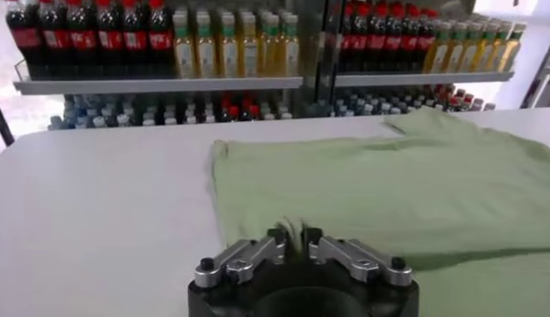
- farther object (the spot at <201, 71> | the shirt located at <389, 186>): the spot at <201, 71>
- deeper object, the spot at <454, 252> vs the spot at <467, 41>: the spot at <467, 41>
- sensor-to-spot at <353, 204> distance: 34.7 cm
